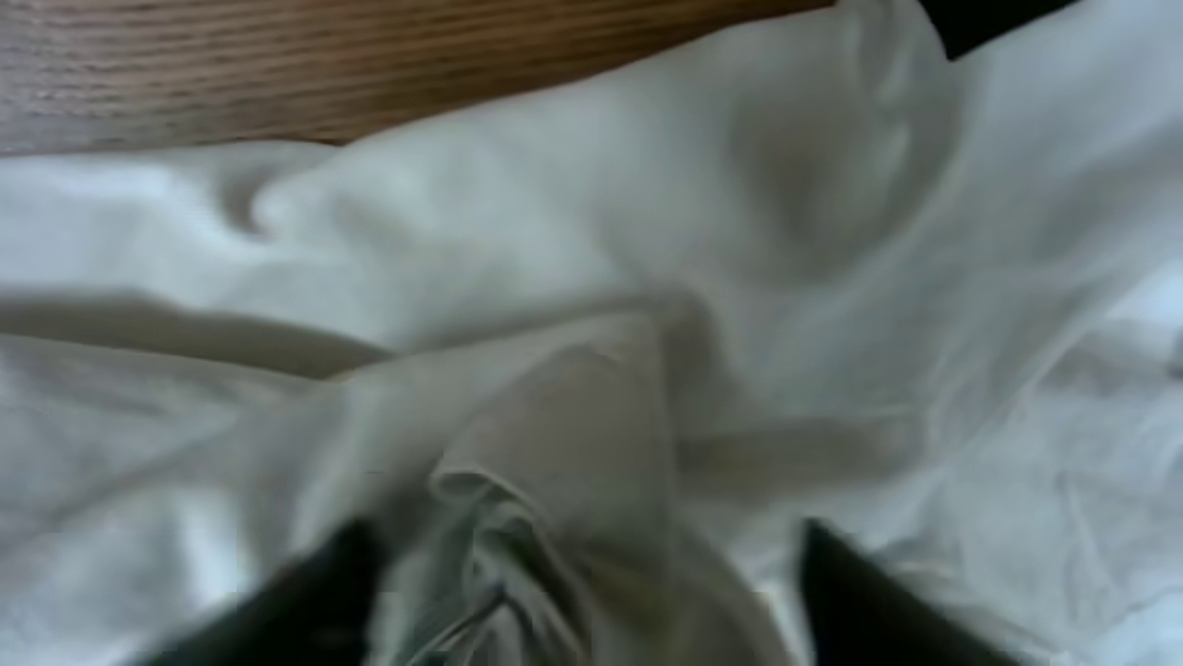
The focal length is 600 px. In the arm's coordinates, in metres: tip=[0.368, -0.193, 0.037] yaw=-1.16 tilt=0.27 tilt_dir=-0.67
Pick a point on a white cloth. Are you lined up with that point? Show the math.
White cloth: at (877, 221)
Going straight down, the gripper lands at: (542, 423)
Gap right in the image ≈ 0.082 m
Gap up in the image ≈ 0.043 m
Image right, in the arm's axes = (cos(yaw), sin(yaw)) = (cos(-1.16), sin(-1.16)) = (0.399, -0.917)
Image up, in the arm's axes = (-sin(yaw), cos(yaw)) = (0.917, 0.399)
Move = gap right · image right + gap up · image up = 0.082 · (0.399, -0.917) + 0.043 · (0.917, 0.399) = (0.072, -0.058) m
New position = tip + move = (0.368, -0.193) + (0.072, -0.058) = (0.440, -0.251) m
Length of the move = √(0.072² + (-0.058)²) = 0.092 m
Lined up (within 0.02 m)? 0.092 ≥ 0.02, so no
